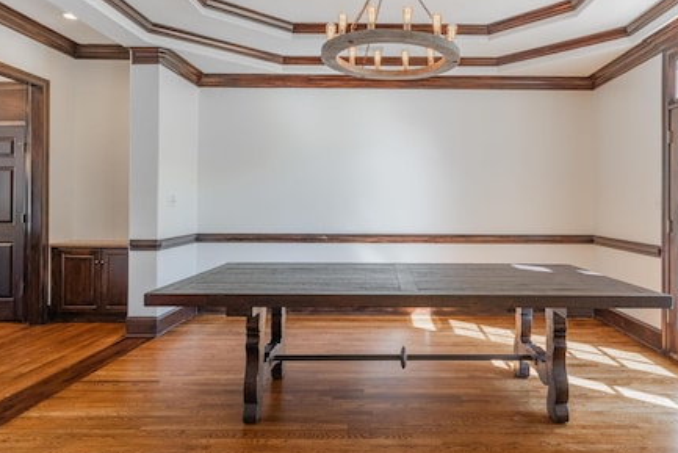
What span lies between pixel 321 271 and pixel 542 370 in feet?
5.04

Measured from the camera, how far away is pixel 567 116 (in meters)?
5.09

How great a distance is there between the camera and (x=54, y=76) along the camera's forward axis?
16.7 feet

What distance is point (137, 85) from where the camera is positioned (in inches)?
182

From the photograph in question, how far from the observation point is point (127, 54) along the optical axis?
527 cm

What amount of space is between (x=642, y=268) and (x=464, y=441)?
8.93ft

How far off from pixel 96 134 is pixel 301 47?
246 cm

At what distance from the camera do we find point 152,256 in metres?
4.71

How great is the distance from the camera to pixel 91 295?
513cm

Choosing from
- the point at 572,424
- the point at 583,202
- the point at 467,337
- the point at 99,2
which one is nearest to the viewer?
the point at 572,424

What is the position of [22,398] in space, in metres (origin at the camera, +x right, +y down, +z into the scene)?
(-1.95, 1.06, 3.27)

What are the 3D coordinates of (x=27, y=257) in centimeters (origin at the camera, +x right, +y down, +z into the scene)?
(-301, 29, 506)

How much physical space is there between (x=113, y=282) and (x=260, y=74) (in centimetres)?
265

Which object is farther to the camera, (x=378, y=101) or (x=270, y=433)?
(x=378, y=101)

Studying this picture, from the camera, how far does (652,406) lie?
276 cm

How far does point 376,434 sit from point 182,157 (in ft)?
12.0

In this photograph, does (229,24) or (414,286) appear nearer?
(414,286)

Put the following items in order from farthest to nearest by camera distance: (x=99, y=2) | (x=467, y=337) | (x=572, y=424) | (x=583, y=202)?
(x=583, y=202) > (x=467, y=337) > (x=99, y=2) > (x=572, y=424)

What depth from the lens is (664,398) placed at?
113 inches

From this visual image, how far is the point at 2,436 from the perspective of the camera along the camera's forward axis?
2.75 metres

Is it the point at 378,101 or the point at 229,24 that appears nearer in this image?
the point at 229,24

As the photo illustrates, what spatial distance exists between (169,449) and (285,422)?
0.59 m

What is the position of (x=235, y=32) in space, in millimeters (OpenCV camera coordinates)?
(-911, -1753, 4354)
